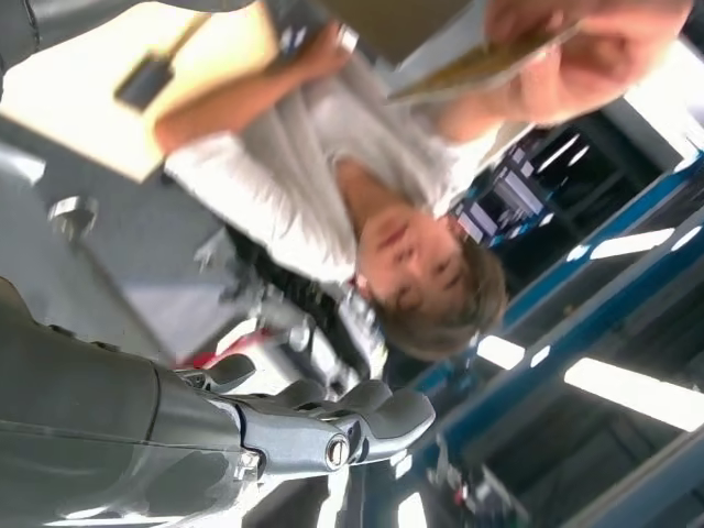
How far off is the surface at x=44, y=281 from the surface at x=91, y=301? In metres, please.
Around 0.148 m.

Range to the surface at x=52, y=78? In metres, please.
Its depth is about 0.459 m.

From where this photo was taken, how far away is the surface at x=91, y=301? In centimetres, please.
That's 141.2 cm.

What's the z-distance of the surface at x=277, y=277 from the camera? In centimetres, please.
Somewhere near 214.1 cm.

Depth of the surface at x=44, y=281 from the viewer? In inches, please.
The depth is 52.9 in.

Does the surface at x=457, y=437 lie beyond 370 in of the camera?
No

